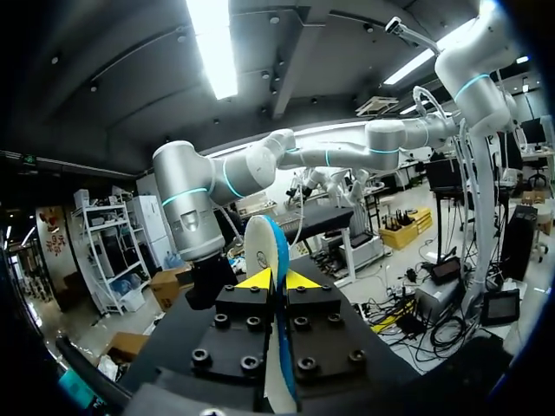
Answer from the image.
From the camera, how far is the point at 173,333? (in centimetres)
43.0 centimetres.
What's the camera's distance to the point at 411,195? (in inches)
158.5 inches.
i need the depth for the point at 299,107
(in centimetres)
460.9 centimetres.
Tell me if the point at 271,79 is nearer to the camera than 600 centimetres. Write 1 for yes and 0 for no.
1
